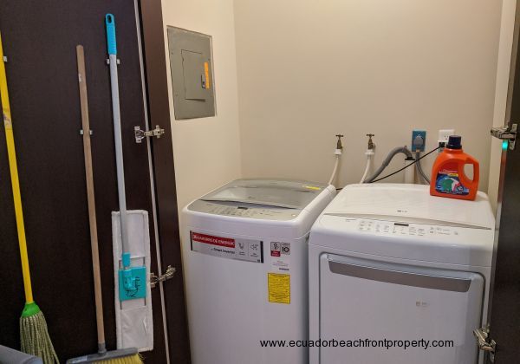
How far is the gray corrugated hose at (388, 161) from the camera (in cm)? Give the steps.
Edge pixels: (363, 182), (411, 153)
Actual size: about 27.8 cm
Size in pixels = sqrt((411 - 363)^2 + (182 - 153)^2) = 56 px
Focal length: about 390 px
Distance from the camera = focal length * actual size / size in pixels = 390 * 27.8 / 56 = 193.6 cm
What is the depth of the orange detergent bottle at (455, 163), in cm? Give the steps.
Edge pixels: (454, 135), (454, 198)
Actual size: about 25.6 cm
Size in pixels = 198 - 135 = 63 px
Distance from the camera = focal length * actual size / size in pixels = 390 * 25.6 / 63 = 158.5 cm
